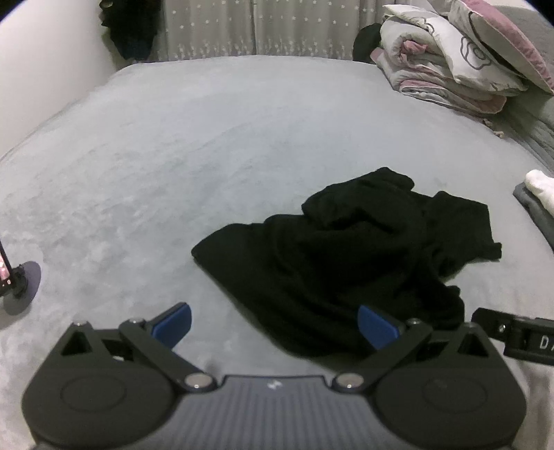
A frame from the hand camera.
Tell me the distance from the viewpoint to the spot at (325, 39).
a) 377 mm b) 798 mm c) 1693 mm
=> c
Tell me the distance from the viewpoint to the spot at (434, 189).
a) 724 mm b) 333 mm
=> b
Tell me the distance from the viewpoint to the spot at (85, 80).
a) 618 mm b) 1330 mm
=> b
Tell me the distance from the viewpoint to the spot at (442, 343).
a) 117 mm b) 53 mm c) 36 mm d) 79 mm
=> d
